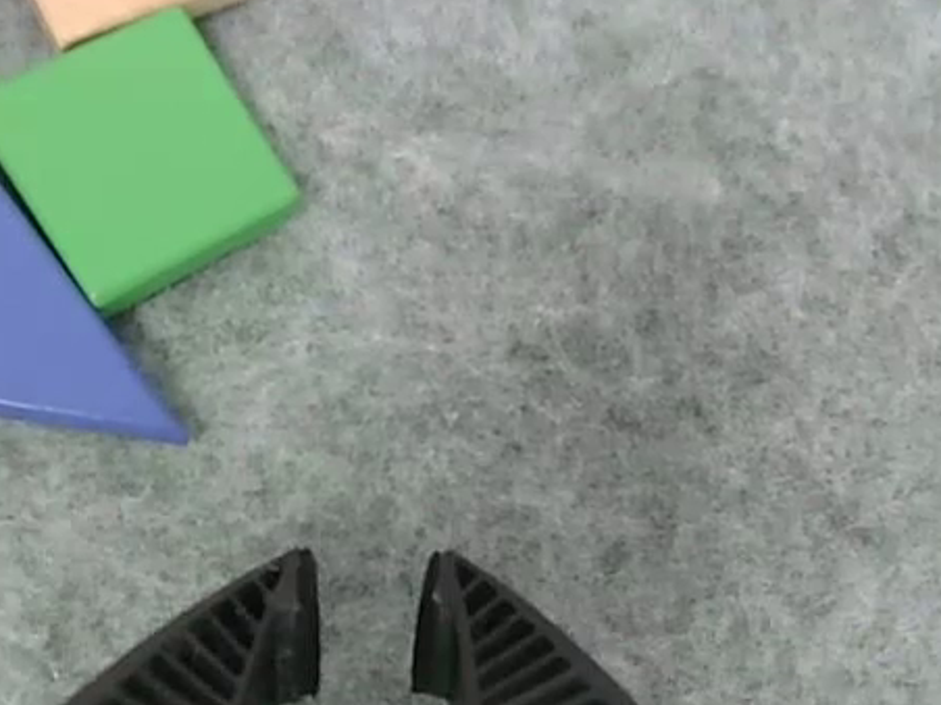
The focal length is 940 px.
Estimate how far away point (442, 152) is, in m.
0.159
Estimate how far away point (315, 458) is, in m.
0.148
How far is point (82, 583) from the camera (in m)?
0.138
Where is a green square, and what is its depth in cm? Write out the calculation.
Position in the image: (128, 142)
Endpoints: (70, 53), (205, 266)
Span in the image = √((205 − 70)² + (266 − 53)²) = 252 px
Actual span ≈ 3.6 cm
Distance from the camera = focal length × actual span ÷ span in the image = 940 × 3.6 ÷ 252 = 13.4 cm
